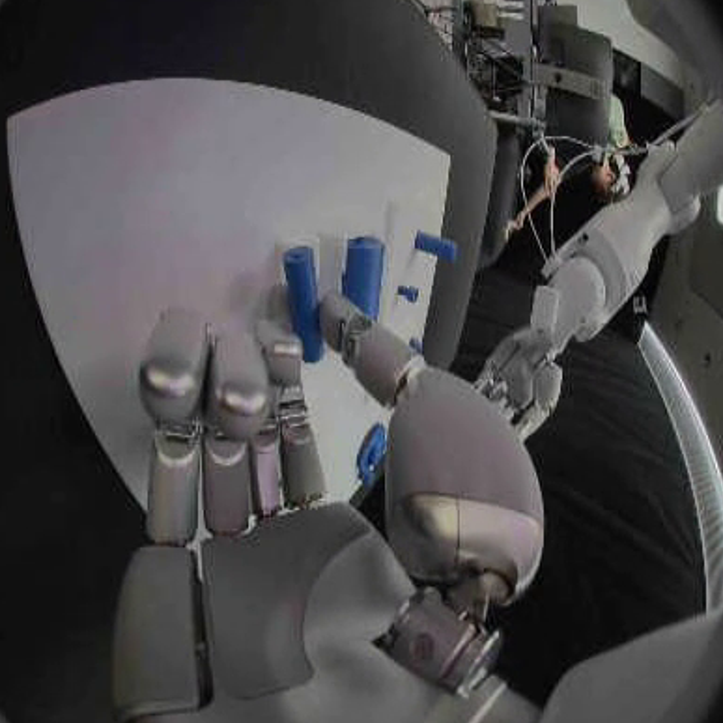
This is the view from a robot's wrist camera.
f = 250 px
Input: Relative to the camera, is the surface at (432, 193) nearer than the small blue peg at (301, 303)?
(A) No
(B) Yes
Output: A
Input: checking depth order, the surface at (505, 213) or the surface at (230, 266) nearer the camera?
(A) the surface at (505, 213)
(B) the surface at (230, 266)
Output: B
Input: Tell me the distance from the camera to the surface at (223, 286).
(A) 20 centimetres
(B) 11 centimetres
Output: B
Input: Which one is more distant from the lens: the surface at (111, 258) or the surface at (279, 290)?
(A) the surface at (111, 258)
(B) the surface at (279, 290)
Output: B
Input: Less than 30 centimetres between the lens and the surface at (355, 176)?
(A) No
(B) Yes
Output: B
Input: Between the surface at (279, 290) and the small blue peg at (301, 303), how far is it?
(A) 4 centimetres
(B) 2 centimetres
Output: B
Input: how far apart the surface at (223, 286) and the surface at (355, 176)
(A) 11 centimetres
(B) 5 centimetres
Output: A
